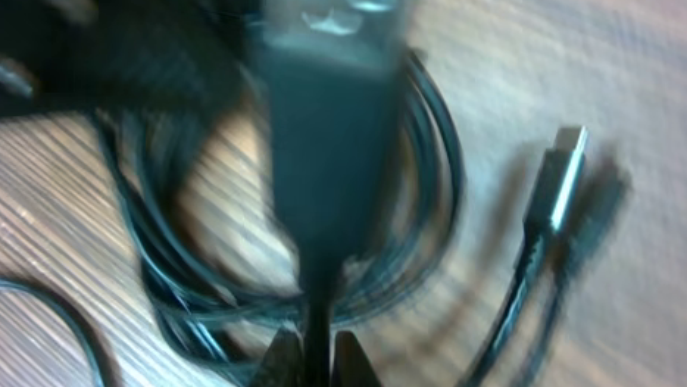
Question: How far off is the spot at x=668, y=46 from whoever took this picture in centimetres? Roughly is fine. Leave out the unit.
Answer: 16

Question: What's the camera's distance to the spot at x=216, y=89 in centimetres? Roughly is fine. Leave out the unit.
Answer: 14

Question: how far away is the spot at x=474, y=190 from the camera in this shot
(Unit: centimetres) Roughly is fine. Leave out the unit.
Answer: 16

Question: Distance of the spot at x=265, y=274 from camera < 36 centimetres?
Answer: yes

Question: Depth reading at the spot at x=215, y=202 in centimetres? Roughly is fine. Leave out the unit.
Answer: 18

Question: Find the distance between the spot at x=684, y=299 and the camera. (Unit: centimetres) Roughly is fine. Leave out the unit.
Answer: 15

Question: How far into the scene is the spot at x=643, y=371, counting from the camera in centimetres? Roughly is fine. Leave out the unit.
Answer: 16

